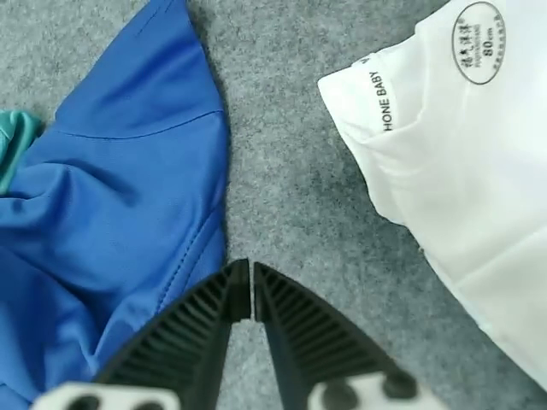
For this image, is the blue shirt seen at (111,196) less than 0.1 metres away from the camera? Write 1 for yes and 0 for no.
0
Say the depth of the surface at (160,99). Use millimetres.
I'd say 213 millimetres.
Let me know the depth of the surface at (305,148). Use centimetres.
Looks like 19.7 centimetres.
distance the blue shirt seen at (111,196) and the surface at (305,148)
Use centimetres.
The distance is about 10.2 centimetres.
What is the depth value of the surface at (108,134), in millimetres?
Estimated at 217 millimetres.
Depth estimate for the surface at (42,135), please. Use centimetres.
Around 22.7 centimetres.
